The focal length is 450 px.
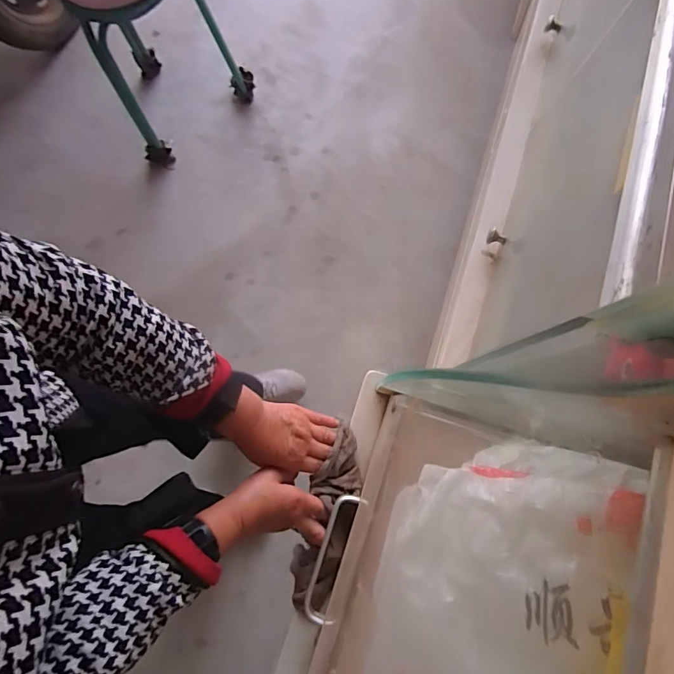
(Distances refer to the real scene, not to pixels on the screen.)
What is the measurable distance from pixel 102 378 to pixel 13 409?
15.6cm

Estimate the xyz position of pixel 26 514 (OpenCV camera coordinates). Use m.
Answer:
(-0.163, 0.092, 0.248)

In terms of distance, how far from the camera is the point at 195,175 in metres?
1.387

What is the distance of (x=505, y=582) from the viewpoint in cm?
35.3

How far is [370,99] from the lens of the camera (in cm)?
141.1

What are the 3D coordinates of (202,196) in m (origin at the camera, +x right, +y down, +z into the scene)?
(-0.411, -0.434, 1.376)

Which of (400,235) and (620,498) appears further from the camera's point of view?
(400,235)

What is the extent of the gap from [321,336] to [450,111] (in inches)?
32.12

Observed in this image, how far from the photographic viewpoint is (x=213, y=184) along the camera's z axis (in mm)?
1369

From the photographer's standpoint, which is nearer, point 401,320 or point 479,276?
point 479,276

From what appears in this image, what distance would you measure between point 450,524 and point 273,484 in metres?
0.201

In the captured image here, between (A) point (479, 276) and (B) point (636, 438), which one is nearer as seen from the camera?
(B) point (636, 438)

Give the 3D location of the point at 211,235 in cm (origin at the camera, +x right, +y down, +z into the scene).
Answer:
(-37.2, -30.9, 134.5)

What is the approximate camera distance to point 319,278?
129.1cm

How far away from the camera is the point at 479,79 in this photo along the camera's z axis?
1.354 meters

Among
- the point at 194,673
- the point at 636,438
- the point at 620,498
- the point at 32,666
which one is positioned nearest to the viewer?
the point at 32,666

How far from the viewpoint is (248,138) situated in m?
1.427

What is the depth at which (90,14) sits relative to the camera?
0.972 meters

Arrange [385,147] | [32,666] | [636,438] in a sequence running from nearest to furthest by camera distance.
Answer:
[32,666] → [636,438] → [385,147]

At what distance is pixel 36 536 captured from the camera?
0.844 feet

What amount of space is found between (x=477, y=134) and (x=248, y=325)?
90.0 centimetres

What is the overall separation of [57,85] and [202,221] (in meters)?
0.640

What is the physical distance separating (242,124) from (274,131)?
11.4 cm
